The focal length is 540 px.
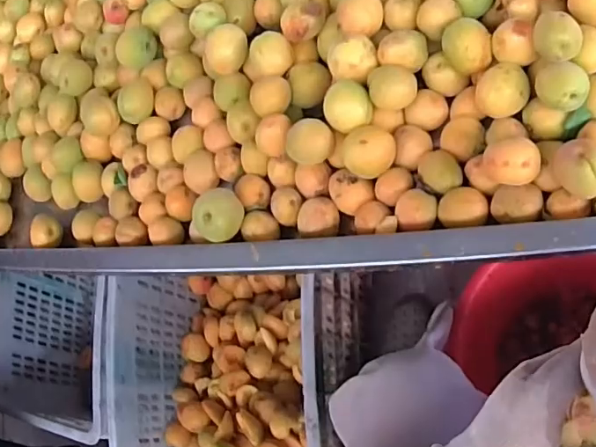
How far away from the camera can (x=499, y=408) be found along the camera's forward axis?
10.93 inches

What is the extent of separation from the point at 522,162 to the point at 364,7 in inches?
9.01

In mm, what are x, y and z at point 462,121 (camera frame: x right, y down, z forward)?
(148, -93, 467)

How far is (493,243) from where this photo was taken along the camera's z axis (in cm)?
40.8

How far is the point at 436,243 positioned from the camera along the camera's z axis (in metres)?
0.423

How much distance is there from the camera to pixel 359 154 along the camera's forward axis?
47.3 centimetres

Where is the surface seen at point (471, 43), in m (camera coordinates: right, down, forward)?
(0.147, -0.159, 0.440)

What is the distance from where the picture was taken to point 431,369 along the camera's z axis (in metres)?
0.401

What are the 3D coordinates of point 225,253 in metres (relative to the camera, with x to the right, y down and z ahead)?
(-0.071, 0.028, 0.519)

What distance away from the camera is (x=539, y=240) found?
392 mm

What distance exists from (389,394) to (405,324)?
45.3 cm

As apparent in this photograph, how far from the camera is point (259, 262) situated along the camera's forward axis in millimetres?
497

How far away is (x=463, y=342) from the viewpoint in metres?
0.585

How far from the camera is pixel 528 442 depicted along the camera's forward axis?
0.255m
